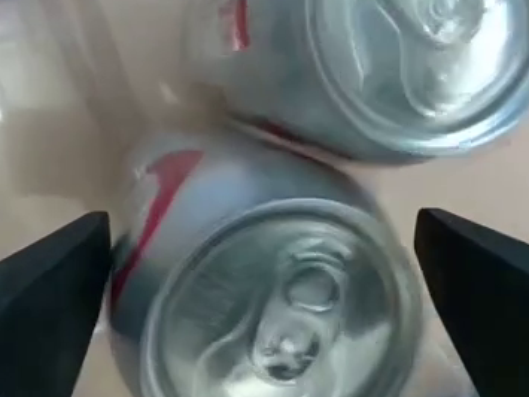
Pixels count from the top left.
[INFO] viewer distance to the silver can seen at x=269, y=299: 9 centimeters
